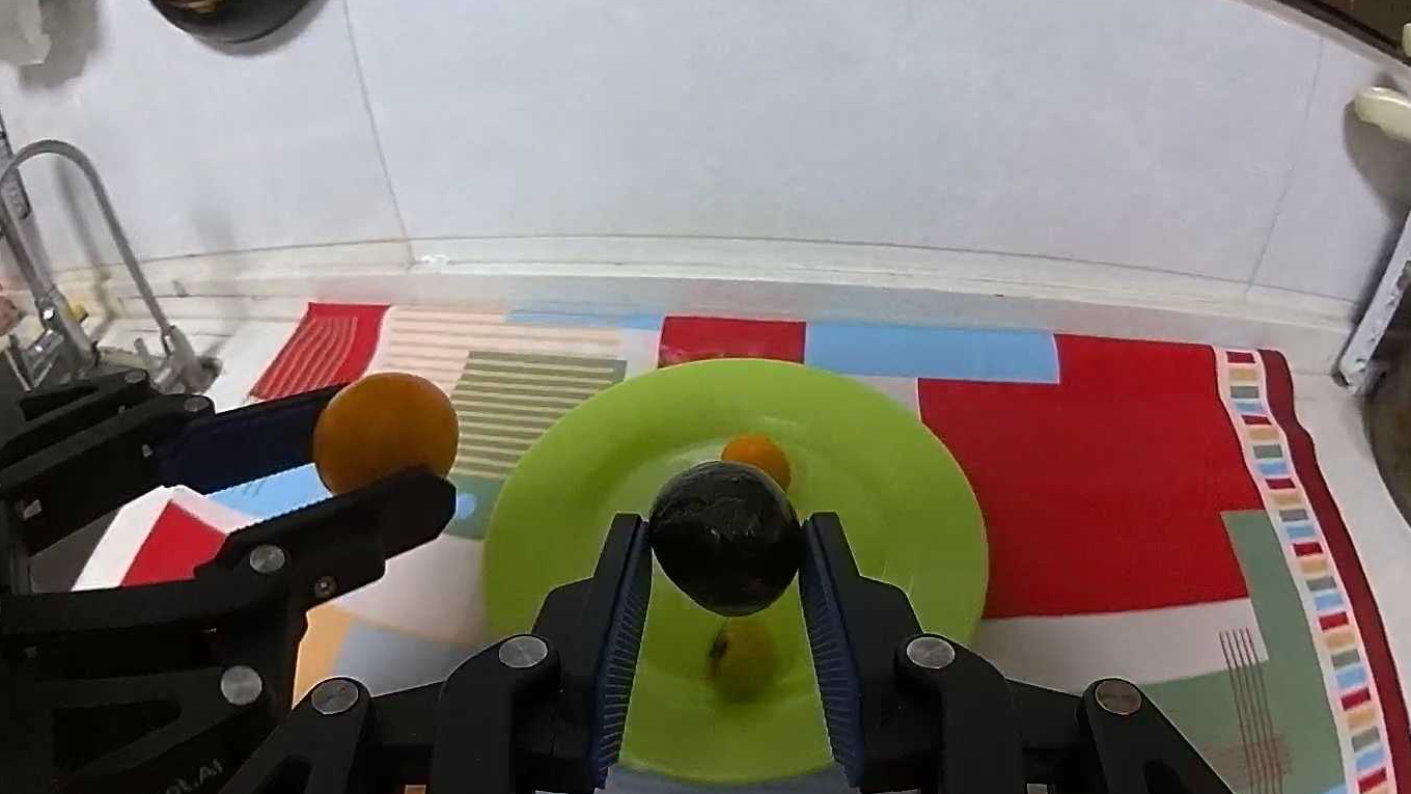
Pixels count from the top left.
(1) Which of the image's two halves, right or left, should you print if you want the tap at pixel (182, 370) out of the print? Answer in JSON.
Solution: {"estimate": "right"}
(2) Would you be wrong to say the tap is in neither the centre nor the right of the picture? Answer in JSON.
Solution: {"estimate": "no"}
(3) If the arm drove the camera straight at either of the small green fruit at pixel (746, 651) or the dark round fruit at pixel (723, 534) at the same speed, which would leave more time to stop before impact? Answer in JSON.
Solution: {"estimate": "the small green fruit"}
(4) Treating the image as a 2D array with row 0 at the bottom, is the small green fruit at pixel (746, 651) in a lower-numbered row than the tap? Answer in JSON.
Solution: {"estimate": "yes"}
